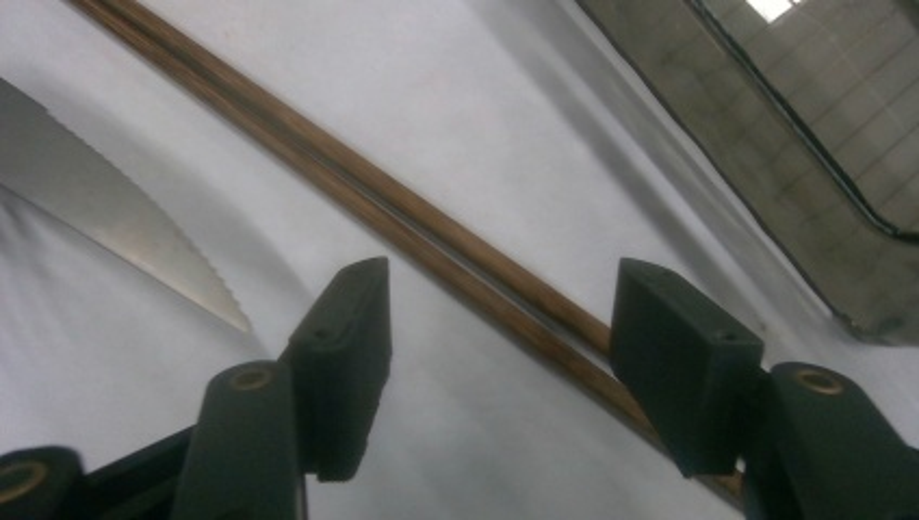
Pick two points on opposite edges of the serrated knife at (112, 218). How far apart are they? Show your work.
Actual size ≈ 1.5 cm
Opposite edges: (94, 241), (138, 187)
Size in the image = √((138 − 94)² + (241 − 187)²) = 70 px
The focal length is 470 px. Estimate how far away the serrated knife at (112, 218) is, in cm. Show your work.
Distance = focal length × actual size ÷ size in the image = 470 × 1.5 ÷ 70 = 10.1 cm
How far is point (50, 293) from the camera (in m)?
0.118
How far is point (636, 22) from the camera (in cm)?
12.4
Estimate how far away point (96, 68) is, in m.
0.127
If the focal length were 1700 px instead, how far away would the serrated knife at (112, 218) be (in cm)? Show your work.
Distance = focal length × actual size ÷ size in the image = 1700 × 1.5 ÷ 70 = 36.4 cm
